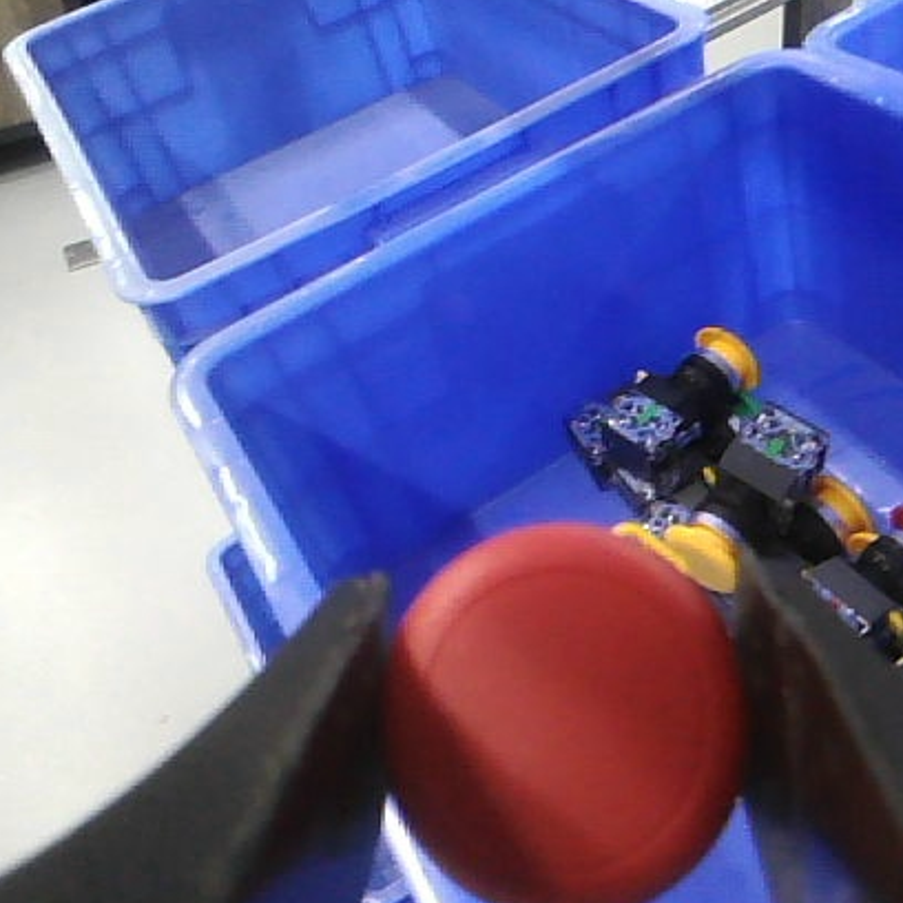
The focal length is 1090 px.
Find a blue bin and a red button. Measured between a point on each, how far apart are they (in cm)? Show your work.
Blue bin: at (255, 113), depth ≈ 88.4 cm
Red button: at (565, 704), depth ≈ 10.9 cm
Offset across the image ≈ 32.7 cm
Depth offset = 88.4 - 10.9 = 77.5 cm
Distance = √(offset across the image² + depth offset²) = √(32.7² + 77.5²) = 84.1 cm
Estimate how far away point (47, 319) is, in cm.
222.9
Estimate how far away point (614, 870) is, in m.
0.11
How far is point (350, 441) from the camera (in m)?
0.49
